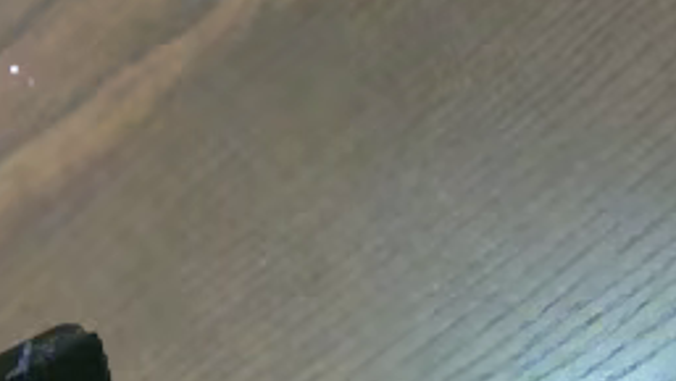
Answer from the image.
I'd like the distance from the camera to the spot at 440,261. around 248 millimeters
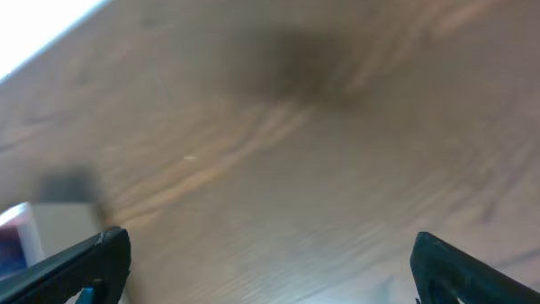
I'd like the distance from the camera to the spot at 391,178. around 303 millimeters
